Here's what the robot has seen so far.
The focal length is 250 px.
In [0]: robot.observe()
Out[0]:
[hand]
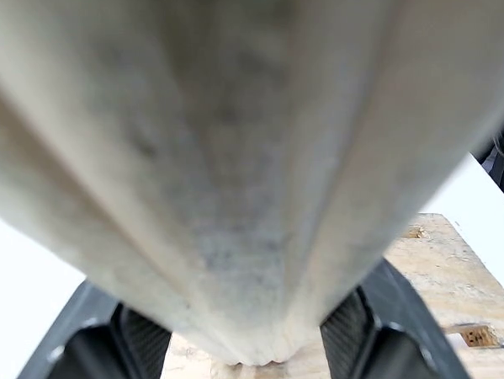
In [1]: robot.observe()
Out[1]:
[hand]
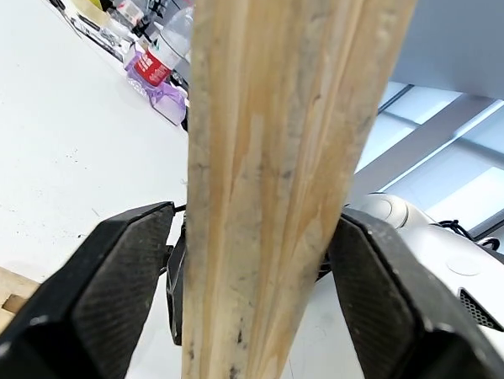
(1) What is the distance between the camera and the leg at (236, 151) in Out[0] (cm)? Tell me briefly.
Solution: The leg at (236, 151) in Out[0] sits about 3.7 centimetres away.
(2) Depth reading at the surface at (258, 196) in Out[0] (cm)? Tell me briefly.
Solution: About 4.1 centimetres.
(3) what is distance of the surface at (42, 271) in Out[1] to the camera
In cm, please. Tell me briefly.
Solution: That's 25.0 centimetres.
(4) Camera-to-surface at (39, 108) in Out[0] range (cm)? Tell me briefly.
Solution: I'd say 3.6 centimetres.
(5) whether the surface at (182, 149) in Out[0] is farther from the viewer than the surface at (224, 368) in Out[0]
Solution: No.
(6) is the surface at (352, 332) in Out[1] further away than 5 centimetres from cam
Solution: Yes.
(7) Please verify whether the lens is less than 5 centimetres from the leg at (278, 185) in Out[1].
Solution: No.
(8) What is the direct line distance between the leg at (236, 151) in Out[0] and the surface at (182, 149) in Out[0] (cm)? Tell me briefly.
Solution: About 0.8 centimetres, straight-line.
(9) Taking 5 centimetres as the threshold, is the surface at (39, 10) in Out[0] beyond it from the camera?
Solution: No.
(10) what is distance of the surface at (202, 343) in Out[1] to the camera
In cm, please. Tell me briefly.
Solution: Approximately 8.6 centimetres.
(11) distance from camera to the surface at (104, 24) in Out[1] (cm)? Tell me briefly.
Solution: About 89.2 centimetres from the camera.
